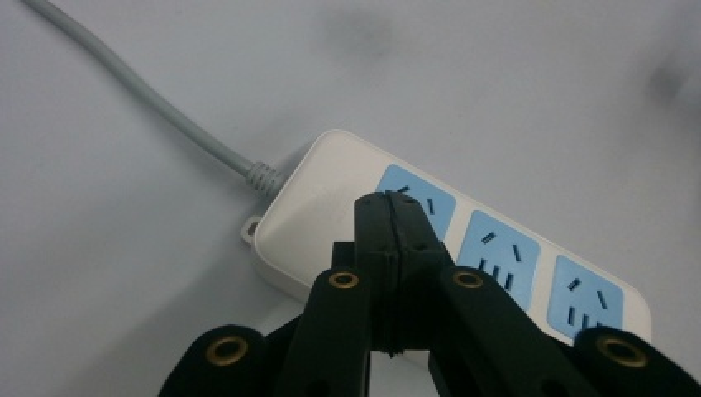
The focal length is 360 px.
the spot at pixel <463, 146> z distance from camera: 213 millimeters
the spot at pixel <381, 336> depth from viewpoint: 81 millimeters
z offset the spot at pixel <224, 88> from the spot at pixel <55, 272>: 56 millimeters
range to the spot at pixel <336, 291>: 68 millimeters
